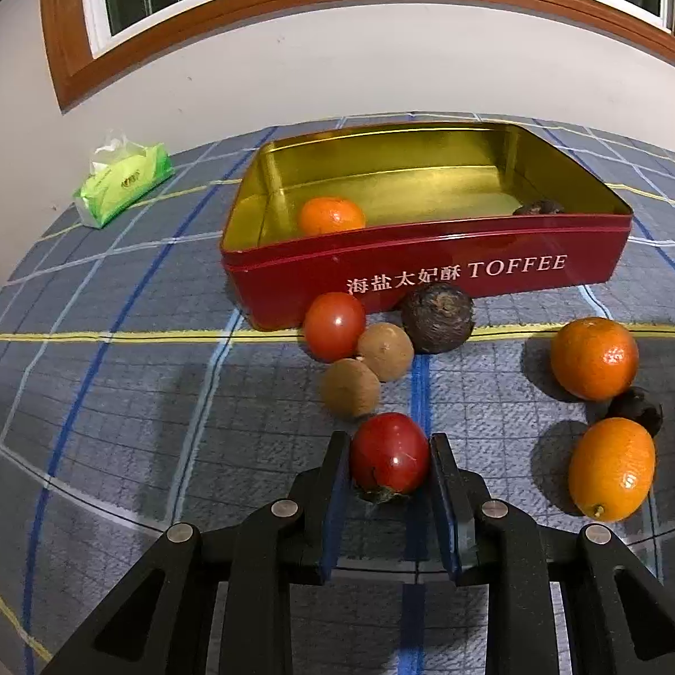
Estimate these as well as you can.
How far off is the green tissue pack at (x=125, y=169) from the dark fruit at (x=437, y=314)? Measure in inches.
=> 17.3
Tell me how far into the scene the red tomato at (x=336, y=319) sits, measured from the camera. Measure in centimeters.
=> 14.8
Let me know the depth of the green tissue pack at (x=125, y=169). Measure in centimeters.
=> 30.1
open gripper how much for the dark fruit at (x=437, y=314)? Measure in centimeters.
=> 3.3
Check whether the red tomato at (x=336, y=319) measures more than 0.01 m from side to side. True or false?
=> true
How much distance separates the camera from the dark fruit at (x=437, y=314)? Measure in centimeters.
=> 15.3
